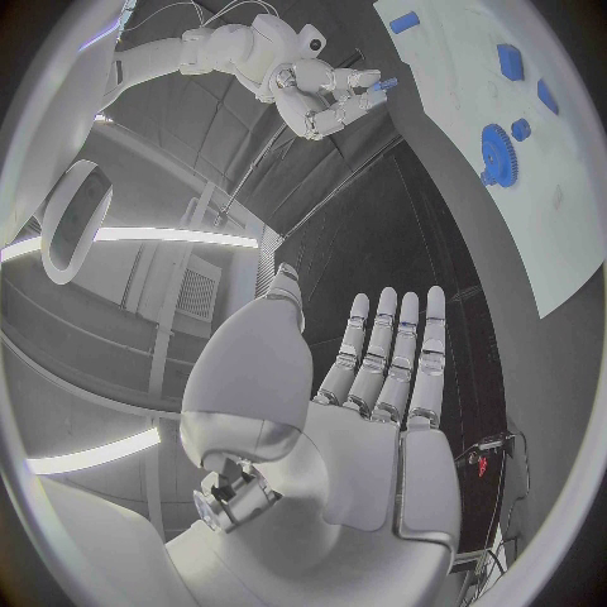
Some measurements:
The surface at (x=315, y=156) farther than the surface at (x=429, y=277) by?
30.6 centimeters
Estimate the distance from the camera to the surface at (x=359, y=223).
106.9 centimeters
Pick the farther one: the surface at (x=163, y=395) or the surface at (x=386, y=137).
The surface at (x=163, y=395)
How far off is the surface at (x=268, y=273) from whoever took this picture?
164.1 centimeters
distance from camera to the surface at (x=311, y=223)?
134.9 centimeters
Please determine how far apart the surface at (x=359, y=223) and the surface at (x=386, y=137) are.
61.6 centimeters
Roughly how far is the surface at (x=268, y=273) from the surface at (x=311, y=223) in the actual scene?
58.3 centimeters
